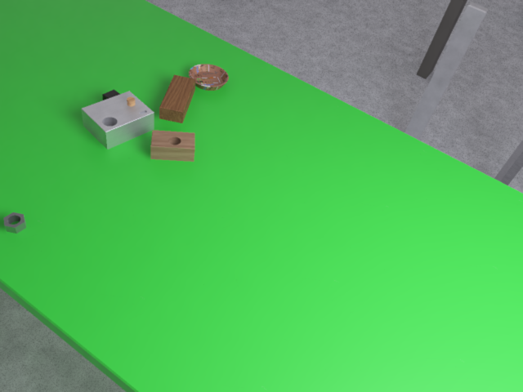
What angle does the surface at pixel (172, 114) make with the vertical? 1°.
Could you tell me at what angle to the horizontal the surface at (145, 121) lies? 89°.
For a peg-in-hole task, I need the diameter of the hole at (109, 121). 2.4 centimeters.
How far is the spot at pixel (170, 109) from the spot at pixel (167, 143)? 9.6 centimeters.
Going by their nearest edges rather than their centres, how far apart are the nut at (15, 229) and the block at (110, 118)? 18.7 centimeters.
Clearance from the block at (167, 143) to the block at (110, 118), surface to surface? 2.8 centimeters.
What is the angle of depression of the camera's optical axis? 46°.
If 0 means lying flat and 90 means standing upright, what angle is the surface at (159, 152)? 90°.
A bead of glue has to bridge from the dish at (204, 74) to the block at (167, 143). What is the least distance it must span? 16.5 centimeters.
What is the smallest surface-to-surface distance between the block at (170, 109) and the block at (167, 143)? 5.9 centimeters.
